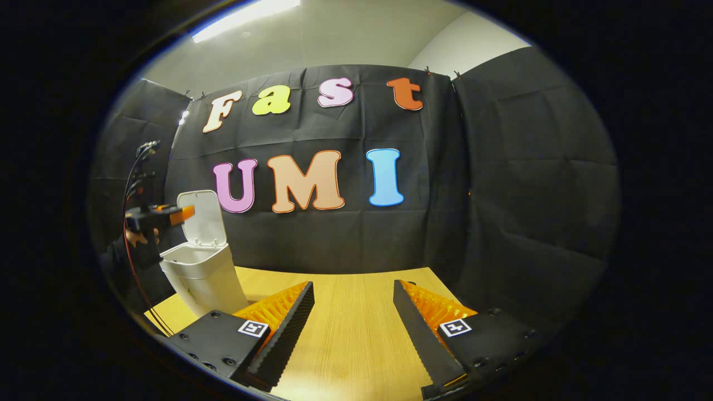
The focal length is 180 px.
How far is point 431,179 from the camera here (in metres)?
0.76

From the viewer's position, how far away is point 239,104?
752 mm

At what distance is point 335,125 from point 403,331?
3.071ft

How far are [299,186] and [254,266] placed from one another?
55.2cm

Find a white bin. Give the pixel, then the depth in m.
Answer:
(203, 275), 0.309 m

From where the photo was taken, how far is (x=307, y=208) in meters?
0.82

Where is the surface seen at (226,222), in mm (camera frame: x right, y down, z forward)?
(-680, 27, 839)

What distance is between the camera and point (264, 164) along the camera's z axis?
0.80 metres

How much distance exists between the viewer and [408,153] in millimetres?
762

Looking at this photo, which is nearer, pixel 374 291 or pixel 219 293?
pixel 219 293

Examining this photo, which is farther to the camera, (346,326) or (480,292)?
(480,292)

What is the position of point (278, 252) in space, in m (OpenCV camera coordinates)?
(-0.361, 0.195, 0.853)

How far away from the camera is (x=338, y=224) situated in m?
0.82

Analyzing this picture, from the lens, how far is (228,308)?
361 millimetres

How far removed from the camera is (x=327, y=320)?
1.476ft

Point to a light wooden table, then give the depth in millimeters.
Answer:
(356, 334), 385 millimeters

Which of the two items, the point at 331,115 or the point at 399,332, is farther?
the point at 331,115

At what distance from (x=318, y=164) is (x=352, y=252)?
48.1 centimetres

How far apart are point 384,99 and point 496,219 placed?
832 millimetres
